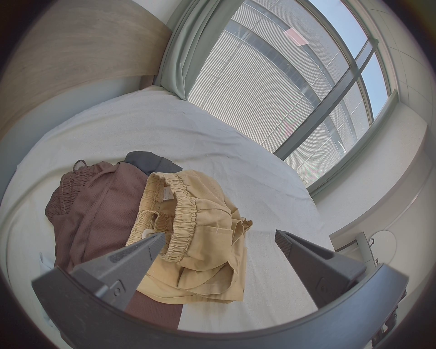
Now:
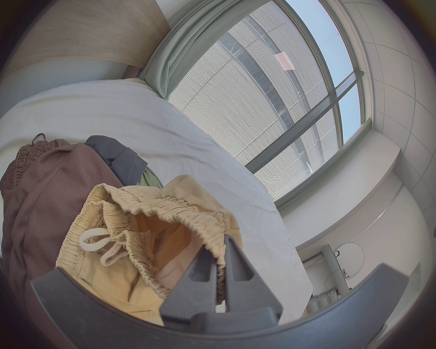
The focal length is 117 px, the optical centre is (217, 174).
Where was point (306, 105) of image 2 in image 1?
[330, 79]
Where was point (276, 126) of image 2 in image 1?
[301, 106]
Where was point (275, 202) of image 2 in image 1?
[308, 188]
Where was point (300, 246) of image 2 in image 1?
[334, 234]
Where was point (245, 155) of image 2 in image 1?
[273, 140]
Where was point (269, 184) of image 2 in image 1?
[301, 168]
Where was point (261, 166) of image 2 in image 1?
[292, 150]
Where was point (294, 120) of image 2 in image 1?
[320, 98]
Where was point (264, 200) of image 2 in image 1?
[296, 188]
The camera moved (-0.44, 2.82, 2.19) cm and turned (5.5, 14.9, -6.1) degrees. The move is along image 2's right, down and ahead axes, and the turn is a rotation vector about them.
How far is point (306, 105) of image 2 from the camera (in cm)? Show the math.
Same point in image 1: (330, 79)
Lens distortion: too large to triangulate
Depth by eye: about 115.2 cm
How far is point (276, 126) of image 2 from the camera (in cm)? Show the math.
Same point in image 1: (301, 106)
Lens distortion: too large to triangulate
Depth by eye: about 130.6 cm
